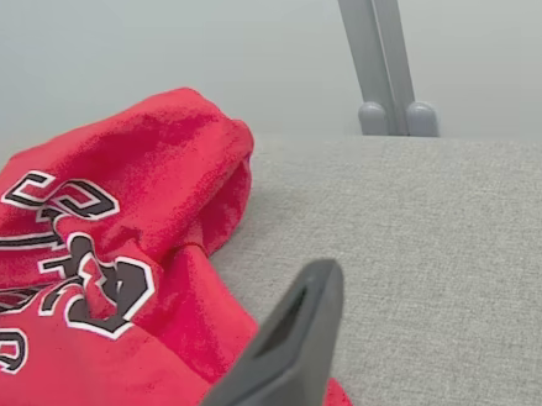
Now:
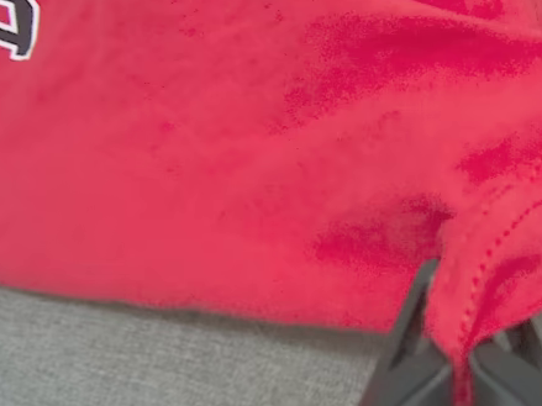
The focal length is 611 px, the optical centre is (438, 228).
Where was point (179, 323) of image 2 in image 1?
out of view
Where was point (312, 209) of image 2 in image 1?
out of view
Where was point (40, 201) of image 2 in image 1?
out of view
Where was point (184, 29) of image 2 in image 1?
out of view
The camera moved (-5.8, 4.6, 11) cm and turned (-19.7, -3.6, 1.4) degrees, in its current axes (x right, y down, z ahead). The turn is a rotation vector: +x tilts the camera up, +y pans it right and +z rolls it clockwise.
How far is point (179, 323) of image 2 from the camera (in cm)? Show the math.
Match in image 1: out of view, so can't triangulate
Estimated depth ≈ 15.7 cm
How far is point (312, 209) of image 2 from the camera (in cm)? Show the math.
Match in image 1: out of view, so can't triangulate
Estimated depth ≈ 14.9 cm
